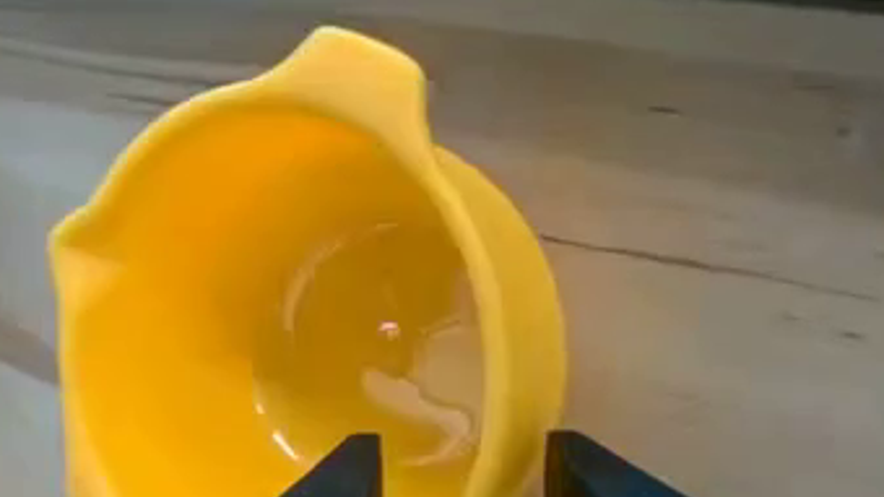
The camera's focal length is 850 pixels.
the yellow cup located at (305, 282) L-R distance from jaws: 1.0 in to the left
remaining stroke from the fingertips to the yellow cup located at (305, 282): 1.5 in
